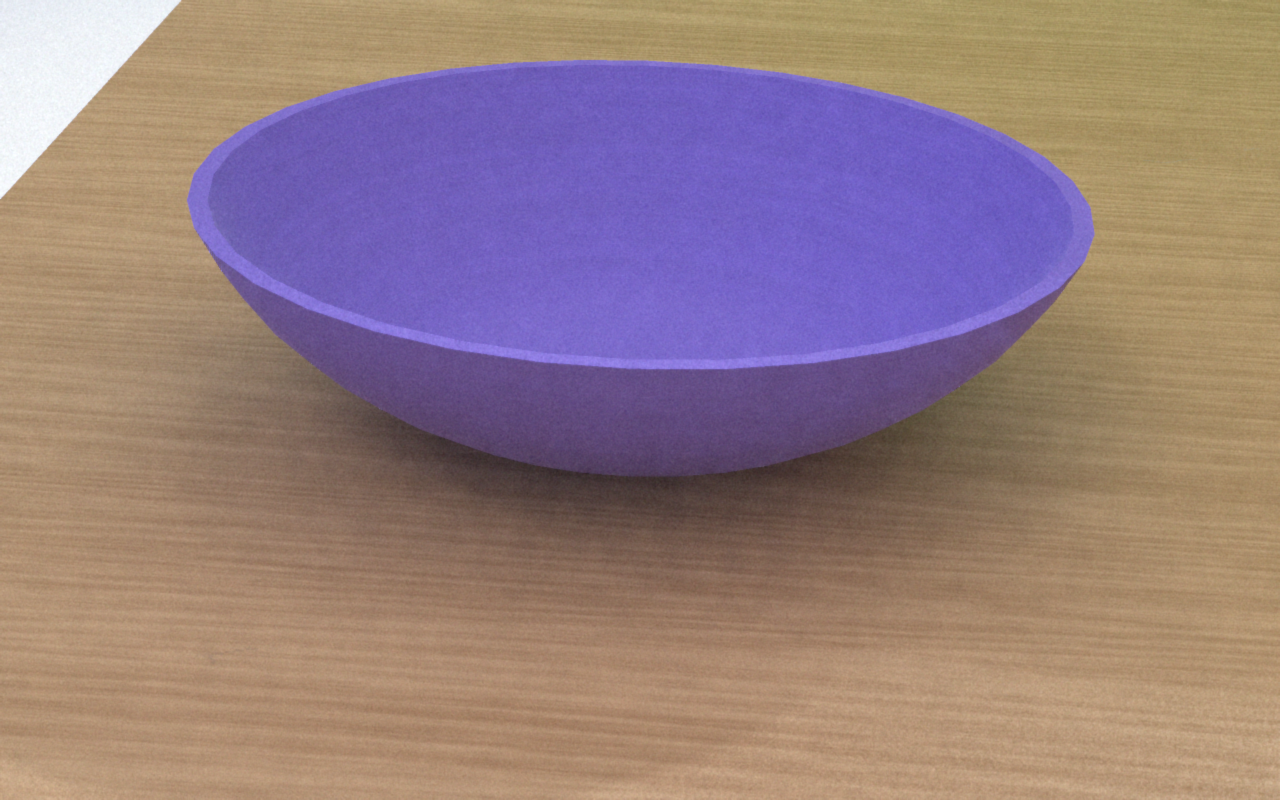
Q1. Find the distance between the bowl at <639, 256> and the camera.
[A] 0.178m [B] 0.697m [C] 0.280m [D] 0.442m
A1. [D] 0.442m

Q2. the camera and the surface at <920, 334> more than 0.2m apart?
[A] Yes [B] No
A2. [A] Yes

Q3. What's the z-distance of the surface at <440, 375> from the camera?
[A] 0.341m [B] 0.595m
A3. [A] 0.341m

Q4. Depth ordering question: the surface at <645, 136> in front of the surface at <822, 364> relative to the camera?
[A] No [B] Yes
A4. [A] No

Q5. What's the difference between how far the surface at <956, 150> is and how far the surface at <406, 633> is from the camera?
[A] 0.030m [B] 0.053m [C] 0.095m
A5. [C] 0.095m

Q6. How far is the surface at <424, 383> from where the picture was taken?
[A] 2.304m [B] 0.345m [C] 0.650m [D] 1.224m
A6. [B] 0.345m

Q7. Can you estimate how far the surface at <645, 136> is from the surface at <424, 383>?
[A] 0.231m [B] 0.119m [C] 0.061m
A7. [B] 0.119m

